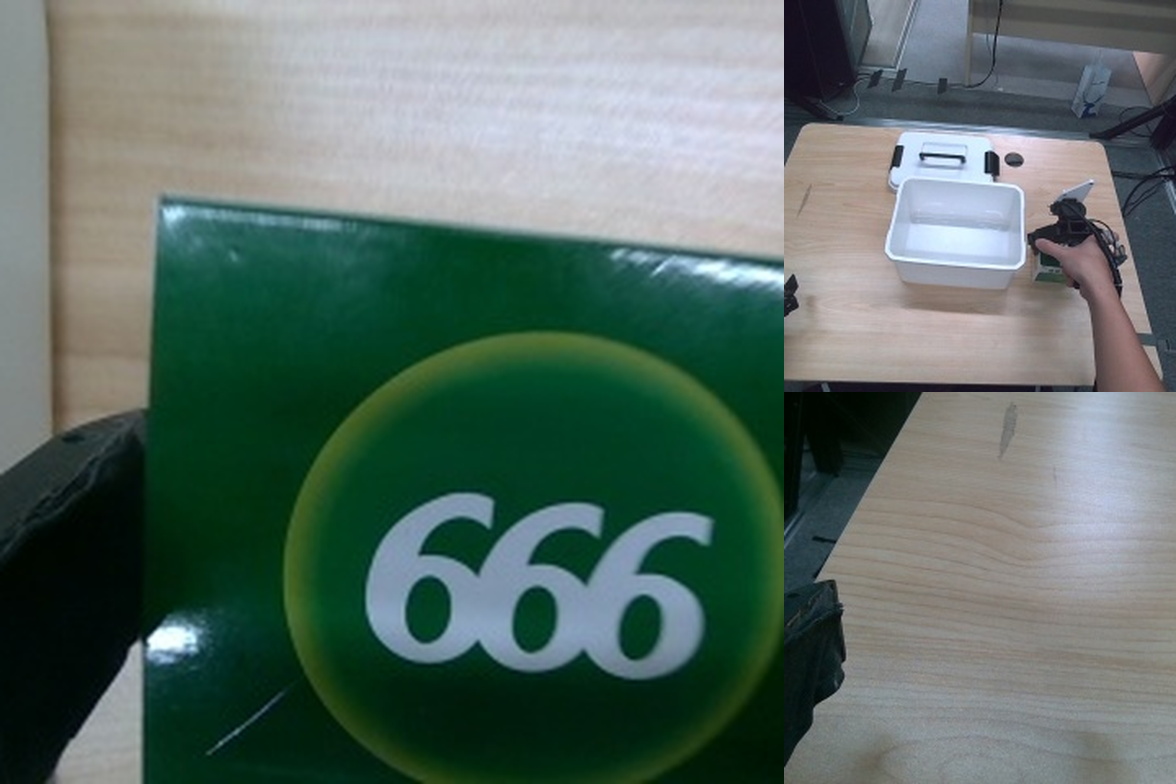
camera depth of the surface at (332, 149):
14.2 centimetres
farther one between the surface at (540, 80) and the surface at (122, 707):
the surface at (122, 707)
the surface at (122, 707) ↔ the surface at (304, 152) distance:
12.8 centimetres
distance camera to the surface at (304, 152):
14.3 centimetres
